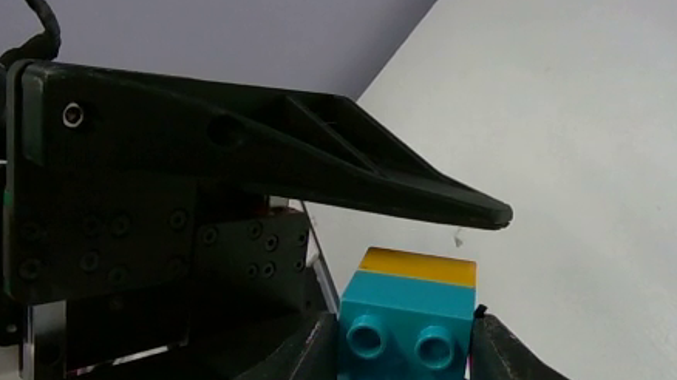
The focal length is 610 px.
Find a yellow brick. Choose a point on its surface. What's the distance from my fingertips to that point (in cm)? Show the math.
Where the fingertips would meet: at (402, 325), depth ≈ 14.9 cm
Yellow brick: at (382, 261), depth ≈ 16.2 cm
Ahead = object depth - fingertip depth = 16.2 - 14.9 = 1.3 cm
Right of the fingertips ≈ -0.5 cm
Down from the fingertips ≈ -1.5 cm
Distance = √(ahead² + right² + down²) = √(1.3² + (-0.5)² + (-1.5)²) = 2.0 cm
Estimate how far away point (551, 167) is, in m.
0.468
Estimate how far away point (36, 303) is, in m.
0.152
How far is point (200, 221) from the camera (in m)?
0.183
